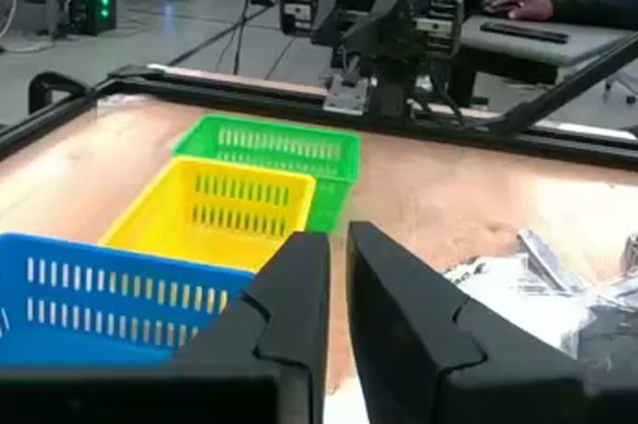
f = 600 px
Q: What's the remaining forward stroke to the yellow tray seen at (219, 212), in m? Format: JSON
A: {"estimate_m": 0.326}
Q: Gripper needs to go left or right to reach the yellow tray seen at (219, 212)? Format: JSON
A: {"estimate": "left"}
